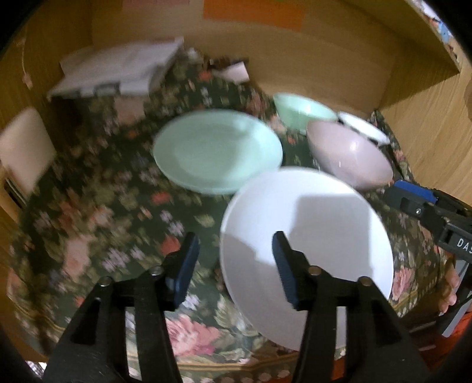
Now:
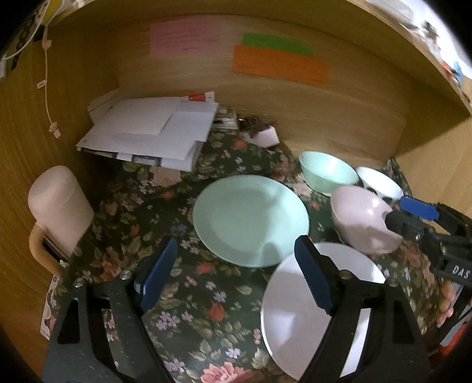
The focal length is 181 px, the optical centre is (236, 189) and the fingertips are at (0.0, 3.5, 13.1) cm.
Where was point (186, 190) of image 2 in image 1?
[151, 128]
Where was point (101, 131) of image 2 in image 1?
[70, 77]
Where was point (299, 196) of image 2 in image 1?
[273, 131]
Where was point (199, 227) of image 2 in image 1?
[160, 158]
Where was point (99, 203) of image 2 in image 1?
[64, 147]
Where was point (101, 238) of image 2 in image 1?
[62, 178]
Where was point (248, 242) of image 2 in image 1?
[213, 171]
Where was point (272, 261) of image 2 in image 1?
[238, 188]
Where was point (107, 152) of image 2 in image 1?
[72, 91]
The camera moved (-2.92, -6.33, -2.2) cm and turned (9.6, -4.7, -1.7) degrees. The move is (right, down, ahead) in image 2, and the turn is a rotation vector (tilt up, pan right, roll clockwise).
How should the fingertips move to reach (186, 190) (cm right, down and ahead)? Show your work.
Same point in image 1: (151, 128)
Lens distortion: too large to triangulate
Depth by eye ≈ 32.1 cm
Right of the camera ≈ -9.1 cm
Down from the camera ≈ 0.1 cm
From the fingertips = (right, down, depth) - fingertips = (-9.1, 0.1, 32.1) - (0.0, 3.5, 13.1) = (-9.1, -3.4, 19.0) cm
Between the fingers? no
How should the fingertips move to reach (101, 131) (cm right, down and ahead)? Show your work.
Same point in image 1: (70, 77)
Lens distortion: too large to triangulate
Depth by eye ≈ 21.9 cm
Right of the camera ≈ -21.5 cm
Down from the camera ≈ -9.3 cm
From the fingertips = (right, down, depth) - fingertips = (-21.5, -9.3, 21.9) - (0.0, 3.5, 13.1) = (-21.5, -12.8, 8.8) cm
Between the fingers? no
